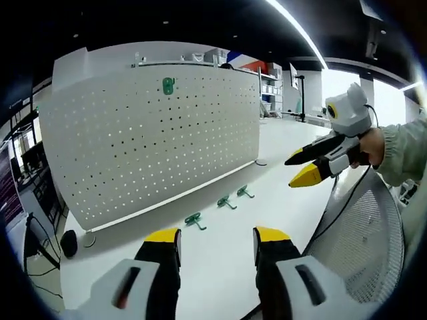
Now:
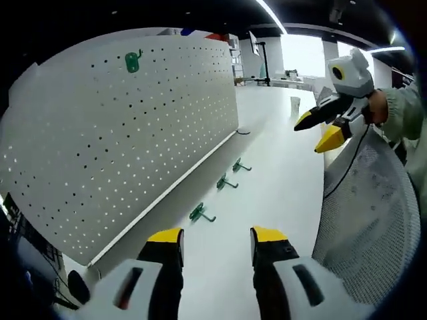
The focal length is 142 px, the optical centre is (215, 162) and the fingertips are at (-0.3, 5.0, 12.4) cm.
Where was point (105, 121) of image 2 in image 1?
[138, 127]
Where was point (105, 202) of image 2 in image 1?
[122, 187]
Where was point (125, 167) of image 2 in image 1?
[146, 167]
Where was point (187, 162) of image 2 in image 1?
[200, 178]
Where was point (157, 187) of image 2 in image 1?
[169, 190]
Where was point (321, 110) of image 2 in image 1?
[313, 147]
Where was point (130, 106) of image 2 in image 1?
[161, 121]
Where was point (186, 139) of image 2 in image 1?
[203, 158]
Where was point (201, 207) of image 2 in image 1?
[197, 216]
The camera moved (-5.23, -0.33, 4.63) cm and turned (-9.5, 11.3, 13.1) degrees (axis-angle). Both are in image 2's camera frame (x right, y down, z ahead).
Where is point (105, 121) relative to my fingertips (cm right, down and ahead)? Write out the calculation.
Same point in image 1: (138, 127)
Lens distortion: too large to triangulate
Depth by eye ≈ 17.9 cm
Right of the camera ≈ -18.7 cm
Down from the camera ≈ -7.0 cm
From the fingertips = (right, down, depth) − fingertips = (-18.7, -7.0, 17.9) − (-0.3, 5.0, 12.4) = (-18.4, -12.0, 5.5) cm
Would the fingertips close on that exact spot? no
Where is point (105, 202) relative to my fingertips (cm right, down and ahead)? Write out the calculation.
Same point in image 1: (122, 187)
Lens distortion: too large to triangulate
Depth by eye ≈ 20.5 cm
Right of the camera ≈ -21.3 cm
Down from the camera ≈ 7.7 cm
From the fingertips = (right, down, depth) − fingertips = (-21.3, 7.7, 20.5) − (-0.3, 5.0, 12.4) = (-21.0, 2.7, 8.1) cm
Would the fingertips close on that exact spot? no
